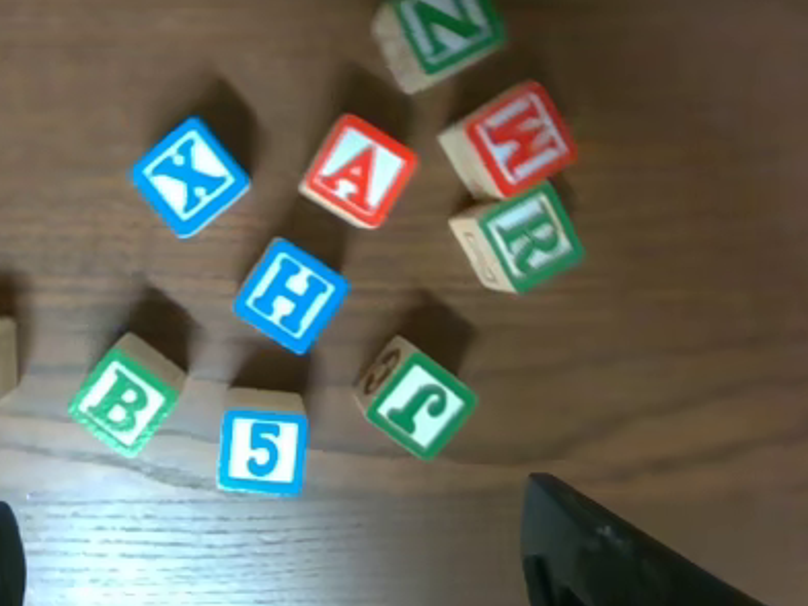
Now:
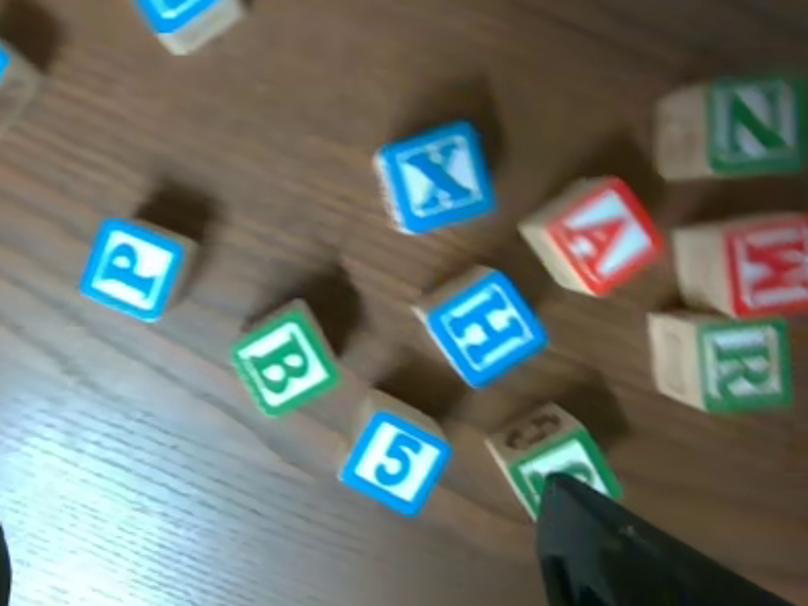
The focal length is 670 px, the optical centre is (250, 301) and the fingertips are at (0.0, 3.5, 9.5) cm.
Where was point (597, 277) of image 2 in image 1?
[368, 210]
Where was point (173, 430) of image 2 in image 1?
[66, 499]
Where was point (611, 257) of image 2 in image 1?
[374, 187]
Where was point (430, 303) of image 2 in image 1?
[240, 291]
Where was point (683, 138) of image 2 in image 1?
[399, 54]
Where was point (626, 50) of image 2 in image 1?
out of view
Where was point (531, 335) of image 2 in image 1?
[333, 286]
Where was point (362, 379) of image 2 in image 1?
[219, 382]
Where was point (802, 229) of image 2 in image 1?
[528, 96]
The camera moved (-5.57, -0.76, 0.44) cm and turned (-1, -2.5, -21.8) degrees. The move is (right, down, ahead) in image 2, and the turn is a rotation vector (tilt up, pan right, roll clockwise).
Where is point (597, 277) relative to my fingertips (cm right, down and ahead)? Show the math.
In image 1: (368, 210)
Lens distortion: small
With the camera's turn undone = (368, 210) rotated by (1, 2.5, 21.8) degrees = (426, 254)
Disparity in x = 426 - 597 = -171 px
Pixels from centre = 426 - 250 = 176 px
Depth = (focal length × move right - pixels from centre × move ahead) / disparity = (670 × (-5.57) - 176 × 0.44) / (-171) = (-3731.9 - 77.44) / (-171) = -3809.34 / (-171) = 22.3 cm
Right of the camera = (x - centre x) × depth / focal length = (597 - 250) × 22.3 / 670 = 11.5 cm
Down from the camera = (y - centre y) × depth / focal length = (277 - 301) × 22.3 / 670 = -0.8 cm
From the fingertips = (right, down, depth) - fingertips = (11.5, -0.8, 22.3) - (0.0, 3.5, 9.5) = (11.5, -4.3, 12.8) cm
Between the fingers? no
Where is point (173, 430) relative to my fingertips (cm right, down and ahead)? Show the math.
In image 1: (66, 499)
Lens distortion: small
With the camera's turn undone = (66, 499) rotated by (1, 2.5, 21.8) degrees = (40, 409)
Disparity in x = 40 - 173 = -133 px
Pixels from centre = 40 - 250 = -210 px
Depth = (focal length × move right - pixels from centre × move ahead) / disparity = (670 × (-5.57) - (-210) × 0.44) / (-133) = (-3731.9 - (-92.4)) / (-133) = -3639.5 / (-133) = 27.4 cm
Right of the camera = (x - centre x) × depth / focal length = (173 - 250) × 27.4 / 670 = -3.1 cm
Down from the camera = (y - centre y) × depth / focal length = (430 - 301) × 27.4 / 670 = 5.3 cm
From the fingertips = (right, down, depth) - fingertips = (-3.1, 5.3, 27.4) - (0.0, 3.5, 9.5) = (-3.1, 1.8, 17.9) cm
Between the fingers? no
